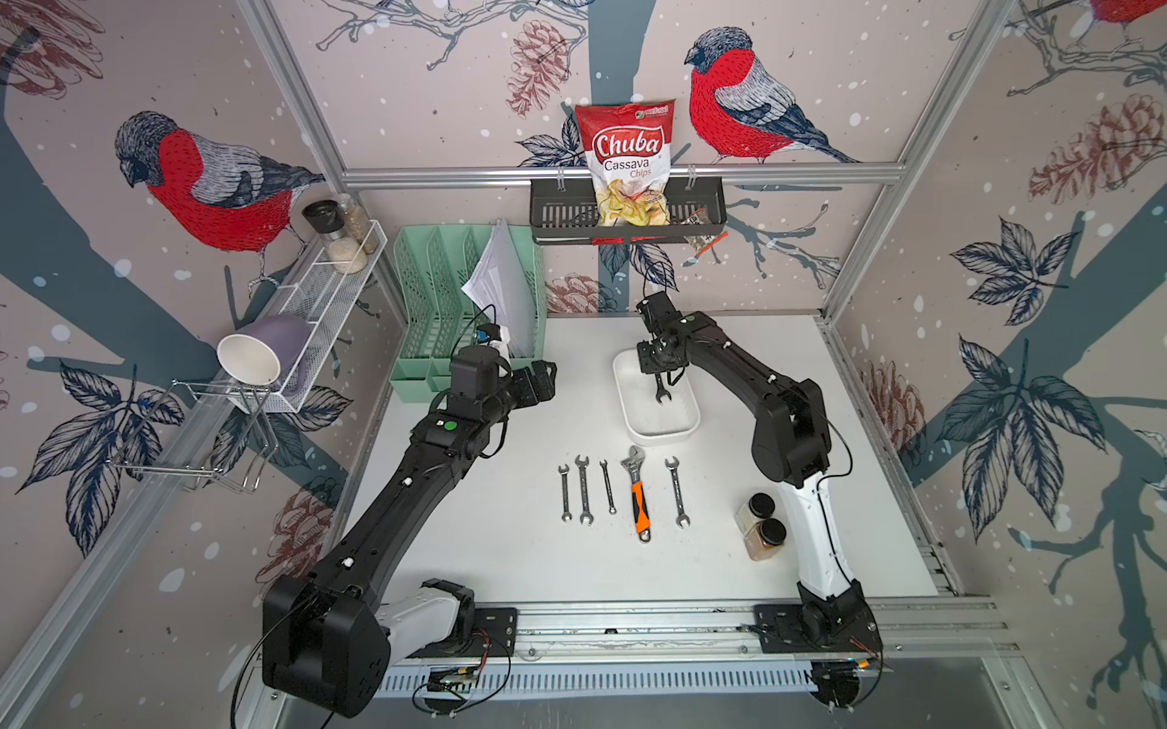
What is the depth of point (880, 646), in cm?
73.5
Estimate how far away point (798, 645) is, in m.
0.723
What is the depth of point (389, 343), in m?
1.190
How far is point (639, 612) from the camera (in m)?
0.781
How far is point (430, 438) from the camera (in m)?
0.556
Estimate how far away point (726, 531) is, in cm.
85.9
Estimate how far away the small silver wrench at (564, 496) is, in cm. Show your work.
Edges: (563, 468), (566, 523)
Physical size: about 10.9 cm
Apparent size = sqrt((566 - 563)^2 + (523 - 468)^2) = 55 px
Focal length: about 440 px
Distance = focal length * physical size / apparent size = 440 * 10.9 / 55 = 87.2 cm
